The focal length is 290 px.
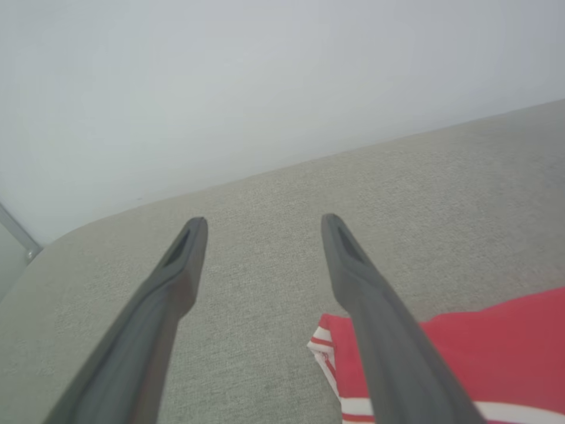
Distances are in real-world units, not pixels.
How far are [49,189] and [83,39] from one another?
329mm

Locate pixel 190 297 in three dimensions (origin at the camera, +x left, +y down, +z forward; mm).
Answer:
(27, 25, 87)

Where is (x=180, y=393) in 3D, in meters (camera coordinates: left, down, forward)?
(0.077, 0.139, 0.221)

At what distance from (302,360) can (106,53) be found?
0.571 m

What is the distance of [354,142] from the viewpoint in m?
0.654

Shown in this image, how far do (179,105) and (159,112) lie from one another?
0.041 m

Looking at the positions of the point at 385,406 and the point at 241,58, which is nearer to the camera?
the point at 385,406

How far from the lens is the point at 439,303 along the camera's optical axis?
0.775 ft

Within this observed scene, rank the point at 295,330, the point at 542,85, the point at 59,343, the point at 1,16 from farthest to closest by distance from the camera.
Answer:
the point at 542,85, the point at 1,16, the point at 59,343, the point at 295,330

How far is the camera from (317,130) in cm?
62.5

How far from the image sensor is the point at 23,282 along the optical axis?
391mm

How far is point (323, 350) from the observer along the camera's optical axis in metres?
0.224

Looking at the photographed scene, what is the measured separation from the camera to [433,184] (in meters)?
0.357

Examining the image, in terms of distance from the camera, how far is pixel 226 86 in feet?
1.803

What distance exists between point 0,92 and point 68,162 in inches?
6.42

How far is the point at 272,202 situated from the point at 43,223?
23.74 inches

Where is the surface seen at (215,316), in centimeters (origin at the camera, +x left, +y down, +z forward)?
(6.1, 9.6, 26.7)

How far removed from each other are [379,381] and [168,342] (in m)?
0.051

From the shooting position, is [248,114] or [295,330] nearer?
[295,330]

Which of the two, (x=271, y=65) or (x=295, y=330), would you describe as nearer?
(x=295, y=330)

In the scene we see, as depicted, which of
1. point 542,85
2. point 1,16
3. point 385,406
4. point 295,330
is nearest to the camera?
point 385,406

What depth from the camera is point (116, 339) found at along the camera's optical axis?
6.3 cm

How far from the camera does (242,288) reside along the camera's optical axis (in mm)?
286
